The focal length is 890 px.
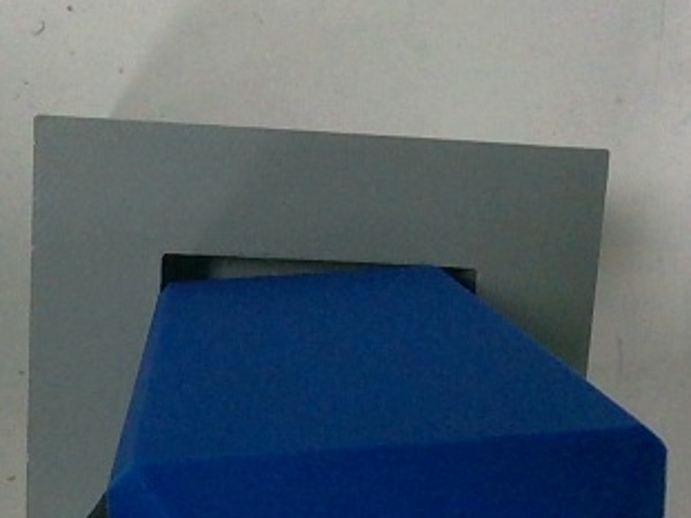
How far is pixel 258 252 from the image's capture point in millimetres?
142

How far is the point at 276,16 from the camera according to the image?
0.22 meters

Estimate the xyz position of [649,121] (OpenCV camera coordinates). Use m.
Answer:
(0.077, -0.035, 0.238)

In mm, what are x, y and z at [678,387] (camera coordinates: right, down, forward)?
(89, 35, 247)

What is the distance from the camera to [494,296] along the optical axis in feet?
0.49

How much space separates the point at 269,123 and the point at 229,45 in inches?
0.83

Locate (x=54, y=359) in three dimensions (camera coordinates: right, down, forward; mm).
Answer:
(-47, 16, 139)

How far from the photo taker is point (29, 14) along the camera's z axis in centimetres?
20.6

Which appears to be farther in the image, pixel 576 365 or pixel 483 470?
pixel 576 365

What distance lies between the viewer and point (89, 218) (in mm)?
138

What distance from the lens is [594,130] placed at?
0.770 feet

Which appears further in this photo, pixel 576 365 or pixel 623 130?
pixel 623 130

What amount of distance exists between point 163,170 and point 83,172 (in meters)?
0.01

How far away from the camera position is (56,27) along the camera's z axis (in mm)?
208

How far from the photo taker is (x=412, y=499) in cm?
7.0

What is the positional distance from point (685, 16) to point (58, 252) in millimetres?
175

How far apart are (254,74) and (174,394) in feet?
0.47

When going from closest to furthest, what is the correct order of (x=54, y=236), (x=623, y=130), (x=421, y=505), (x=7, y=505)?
(x=421, y=505) < (x=54, y=236) < (x=7, y=505) < (x=623, y=130)

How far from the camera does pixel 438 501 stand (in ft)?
0.23

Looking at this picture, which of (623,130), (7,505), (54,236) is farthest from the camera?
(623,130)

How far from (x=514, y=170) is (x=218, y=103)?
92 mm

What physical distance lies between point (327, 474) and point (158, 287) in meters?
0.08
